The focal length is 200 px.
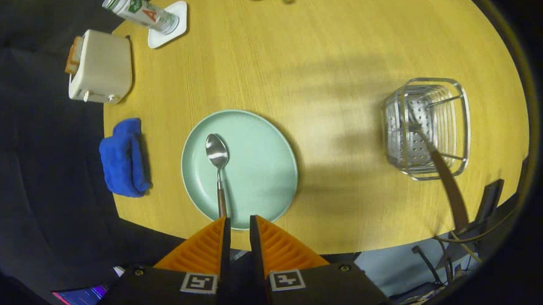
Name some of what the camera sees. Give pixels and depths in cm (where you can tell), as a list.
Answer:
- wire cutlery holder (428,129)
- pale green plate (265,181): 29.7 cm
- spoon (218,161): 31.5 cm
- fork (443,169)

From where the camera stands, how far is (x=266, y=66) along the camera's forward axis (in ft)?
0.95

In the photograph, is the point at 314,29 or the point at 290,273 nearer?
the point at 290,273

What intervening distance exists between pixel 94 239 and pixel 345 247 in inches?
32.87

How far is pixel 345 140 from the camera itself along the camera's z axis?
0.26 metres

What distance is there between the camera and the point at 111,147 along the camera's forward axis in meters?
0.34

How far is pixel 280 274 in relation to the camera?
0.07 metres

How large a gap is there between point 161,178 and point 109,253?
1.983ft

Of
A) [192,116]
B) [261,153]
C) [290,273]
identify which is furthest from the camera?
[192,116]

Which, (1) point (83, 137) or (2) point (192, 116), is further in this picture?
(1) point (83, 137)

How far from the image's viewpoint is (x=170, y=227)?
393 millimetres

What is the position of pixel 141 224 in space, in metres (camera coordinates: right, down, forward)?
(-0.342, 0.240, 0.437)

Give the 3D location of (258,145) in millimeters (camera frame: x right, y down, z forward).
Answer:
(-20, -11, 295)

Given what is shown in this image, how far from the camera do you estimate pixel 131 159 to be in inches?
13.88

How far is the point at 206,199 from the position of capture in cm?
32.7

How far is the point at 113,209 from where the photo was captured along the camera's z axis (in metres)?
0.57

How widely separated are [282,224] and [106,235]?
736 mm

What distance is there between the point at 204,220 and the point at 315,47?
39.8 centimetres
